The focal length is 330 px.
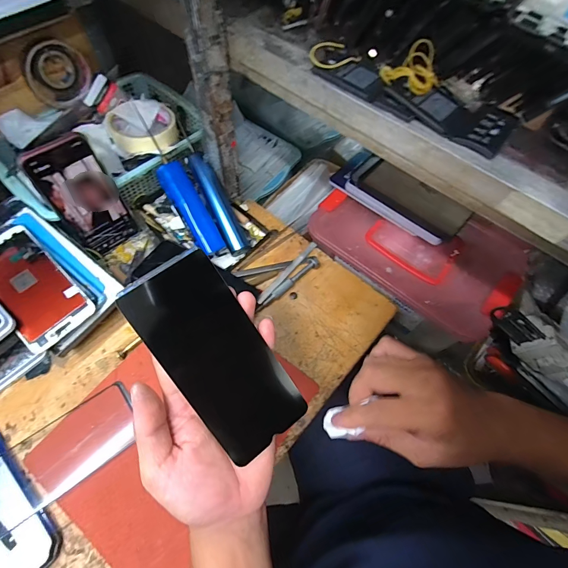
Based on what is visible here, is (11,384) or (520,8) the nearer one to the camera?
(520,8)

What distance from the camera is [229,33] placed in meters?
0.333

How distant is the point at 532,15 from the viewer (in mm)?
222

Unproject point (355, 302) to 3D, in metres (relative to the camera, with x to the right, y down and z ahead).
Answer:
(0.096, 0.024, 0.452)

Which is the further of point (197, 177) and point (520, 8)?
point (197, 177)

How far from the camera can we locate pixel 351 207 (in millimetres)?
569

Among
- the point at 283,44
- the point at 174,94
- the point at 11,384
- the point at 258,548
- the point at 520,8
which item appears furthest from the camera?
the point at 174,94

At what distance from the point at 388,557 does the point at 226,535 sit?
181 millimetres

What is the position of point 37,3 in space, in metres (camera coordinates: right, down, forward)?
(-0.261, -0.297, 0.354)

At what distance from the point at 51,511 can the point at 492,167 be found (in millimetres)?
506

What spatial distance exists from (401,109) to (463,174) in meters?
0.075

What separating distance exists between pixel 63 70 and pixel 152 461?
0.521 m

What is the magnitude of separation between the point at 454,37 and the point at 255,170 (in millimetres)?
458

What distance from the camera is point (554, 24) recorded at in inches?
8.61

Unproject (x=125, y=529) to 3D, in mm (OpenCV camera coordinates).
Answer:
(-152, 237, 322)

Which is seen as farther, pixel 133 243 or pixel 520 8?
pixel 133 243

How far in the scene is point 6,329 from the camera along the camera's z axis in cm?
34.9

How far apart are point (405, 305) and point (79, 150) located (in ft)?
1.568

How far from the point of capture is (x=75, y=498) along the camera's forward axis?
0.336 metres

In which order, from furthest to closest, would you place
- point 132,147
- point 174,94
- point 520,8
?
point 174,94 > point 132,147 > point 520,8

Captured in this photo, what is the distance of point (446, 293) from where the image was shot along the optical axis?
49.9 centimetres

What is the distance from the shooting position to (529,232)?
0.267m

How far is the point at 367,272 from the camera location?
51.4 cm
